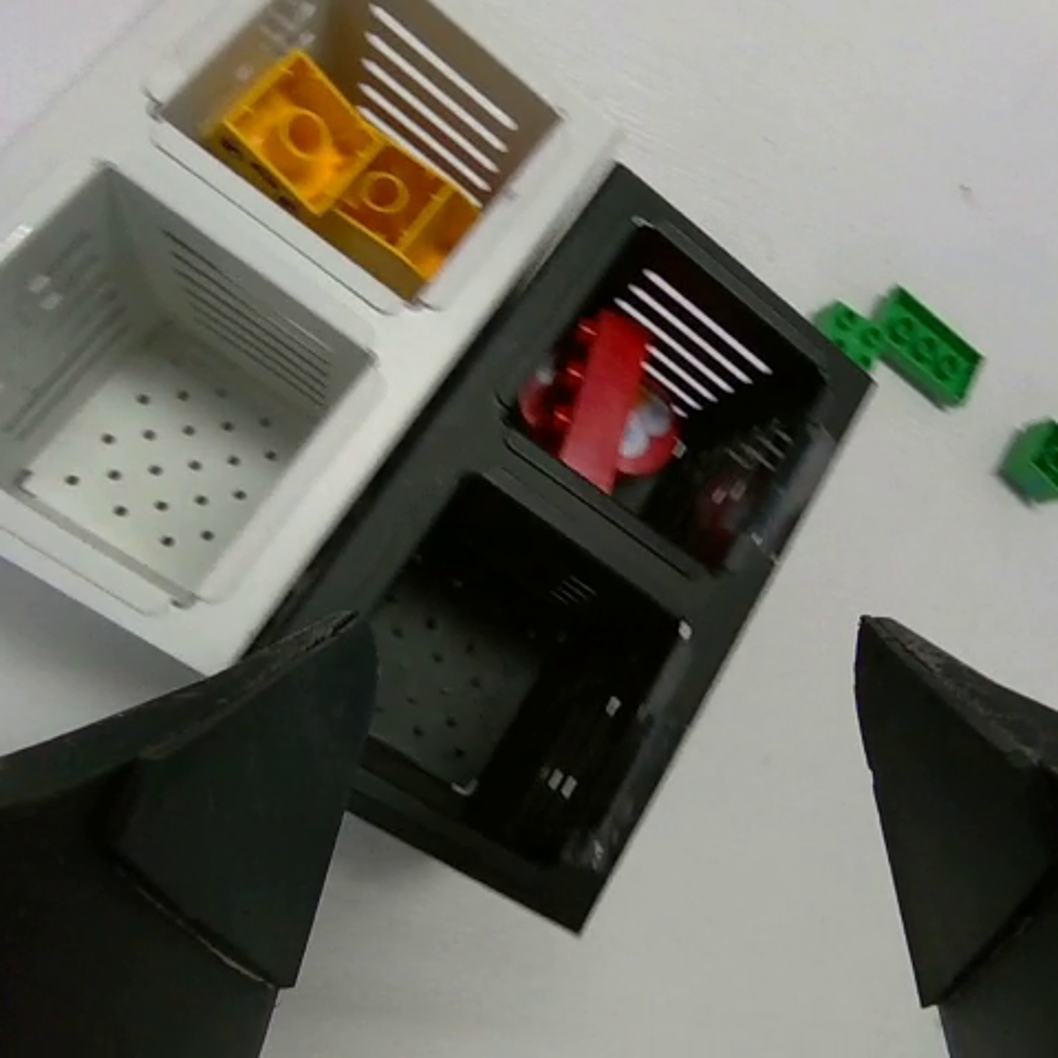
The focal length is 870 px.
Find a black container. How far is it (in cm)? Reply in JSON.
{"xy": [594, 671], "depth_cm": 28.5}
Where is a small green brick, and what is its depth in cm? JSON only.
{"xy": [1043, 461], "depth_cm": 45.3}
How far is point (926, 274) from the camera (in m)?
0.462
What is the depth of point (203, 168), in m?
0.207
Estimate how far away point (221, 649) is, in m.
0.198
